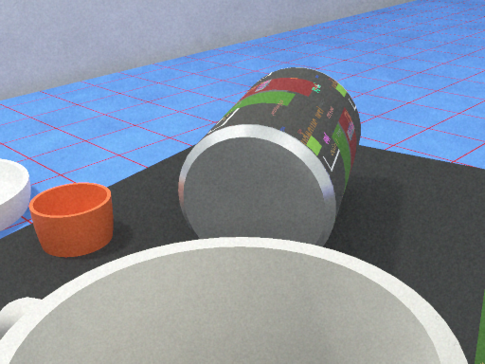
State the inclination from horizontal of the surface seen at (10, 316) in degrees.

55°

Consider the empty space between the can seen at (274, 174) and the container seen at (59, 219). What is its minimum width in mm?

47mm

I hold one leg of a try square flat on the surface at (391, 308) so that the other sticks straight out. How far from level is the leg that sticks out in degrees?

0°

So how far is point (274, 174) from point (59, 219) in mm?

113mm

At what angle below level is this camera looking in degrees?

24°

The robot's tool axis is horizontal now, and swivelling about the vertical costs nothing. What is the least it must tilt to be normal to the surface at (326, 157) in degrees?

32°

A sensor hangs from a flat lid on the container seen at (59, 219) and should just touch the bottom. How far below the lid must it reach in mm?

20mm

